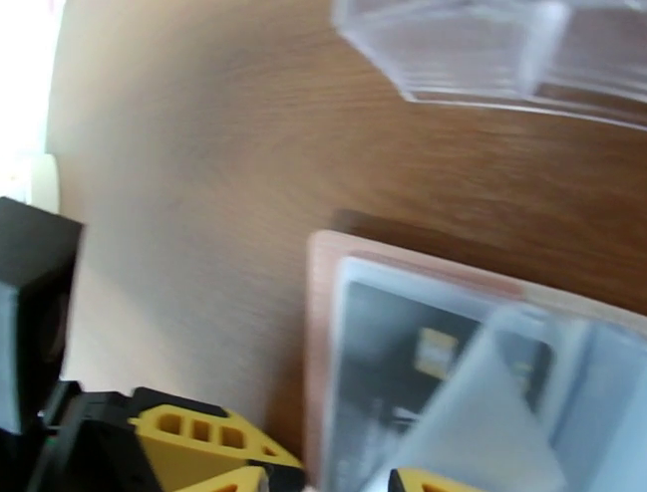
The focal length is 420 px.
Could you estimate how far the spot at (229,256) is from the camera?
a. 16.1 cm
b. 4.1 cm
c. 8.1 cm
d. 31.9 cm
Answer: a
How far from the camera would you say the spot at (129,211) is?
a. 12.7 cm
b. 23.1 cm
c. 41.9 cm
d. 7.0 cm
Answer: b
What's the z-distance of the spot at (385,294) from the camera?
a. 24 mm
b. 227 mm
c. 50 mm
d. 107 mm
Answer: d
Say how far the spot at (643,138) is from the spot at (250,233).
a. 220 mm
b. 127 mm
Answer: b
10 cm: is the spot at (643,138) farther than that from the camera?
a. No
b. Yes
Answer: a
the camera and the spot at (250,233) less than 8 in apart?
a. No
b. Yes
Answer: b
